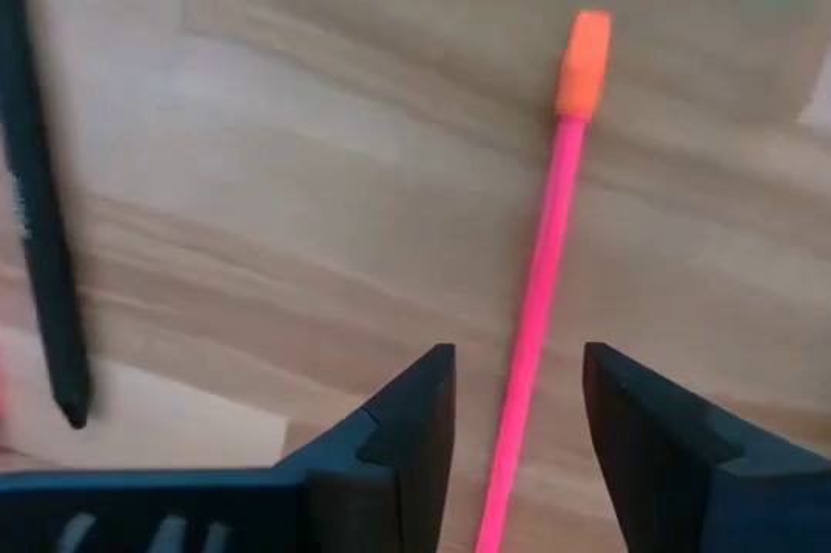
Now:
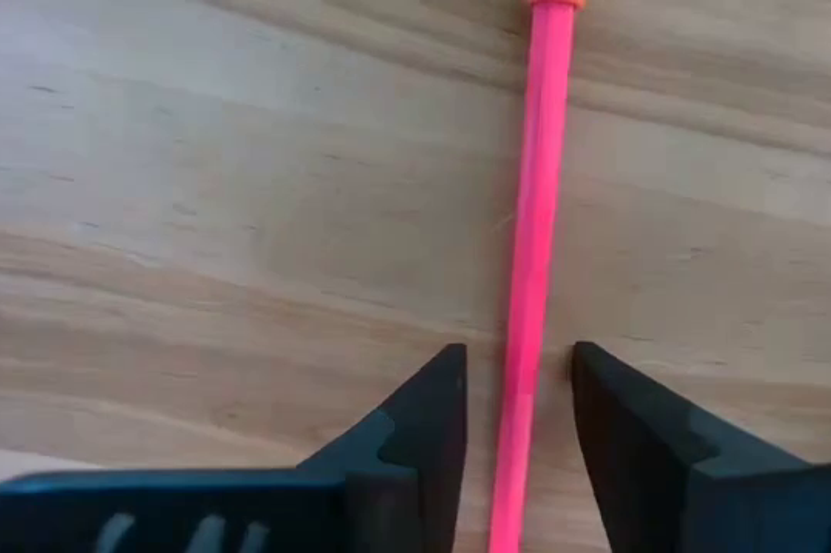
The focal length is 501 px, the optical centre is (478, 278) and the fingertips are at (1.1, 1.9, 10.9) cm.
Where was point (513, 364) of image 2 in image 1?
[519, 357]
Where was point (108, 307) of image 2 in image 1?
[244, 279]
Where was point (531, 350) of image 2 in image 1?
[536, 345]
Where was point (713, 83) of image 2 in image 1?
[683, 174]
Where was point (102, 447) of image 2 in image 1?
[224, 381]
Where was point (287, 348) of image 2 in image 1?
[362, 323]
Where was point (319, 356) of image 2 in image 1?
[383, 330]
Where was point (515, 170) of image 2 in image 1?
[536, 219]
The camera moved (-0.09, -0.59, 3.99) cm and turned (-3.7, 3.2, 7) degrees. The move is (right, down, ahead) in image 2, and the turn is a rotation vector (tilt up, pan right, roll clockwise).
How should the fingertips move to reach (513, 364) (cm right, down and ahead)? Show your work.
In image 1: (519, 357)
Lens distortion: small
Without the rotation = (519, 357) rotated by (3.7, -3.2, -7) degrees = (498, 320)
Disparity in y = 320 - 364 = -44 px
Pixels from centre = 320 - 278 = 42 px
Depth = (focal length * move down - pixels from centre * move ahead) / disparity = (501 * (-0.59) - 42 * 3.99) / (-44) = (-295.59 - 167.58) / (-44) = -463.17 / (-44) = 10.5 cm
Right of the camera = (x - centre x) * depth / focal length = (513 - 478) * 10.5 / 501 = 0.7 cm
Down from the camera = (y - centre y) * depth / focal length = (364 - 278) * 10.5 / 501 = 1.8 cm
From the fingertips = (right, down, depth) - fingertips = (0.7, 1.8, 10.5) - (1.1, 1.9, 10.9) = (-0.4, -0.1, -0.4) cm
Would closing now pinch that exact spot? yes
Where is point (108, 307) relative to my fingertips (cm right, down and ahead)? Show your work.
In image 1: (244, 279)
Lens distortion: small
Without the rotation = (244, 279) rotated by (3.7, -3.2, -7) degrees = (209, 277)
Disparity in x = 209 - 108 = 101 px
Pixels from centre = 209 - 478 = -269 px
Depth = (focal length * move right - pixels from centre * move ahead) / disparity = (501 * (-0.09) - (-269) * 3.99) / 101 = (-45.09 - (-1073.31)) / 101 = 1028.22 / 101 = 10.2 cm
Right of the camera = (x - centre x) * depth / focal length = (108 - 478) * 10.2 / 501 = -7.5 cm
Down from the camera = (y - centre y) * depth / focal length = (307 - 278) * 10.2 / 501 = 0.6 cm
From the fingertips = (right, down, depth) - fingertips = (-7.5, 0.6, 10.2) - (1.1, 1.9, 10.9) = (-8.6, -1.3, -0.7) cm
Would closing now pinch that exact spot? no
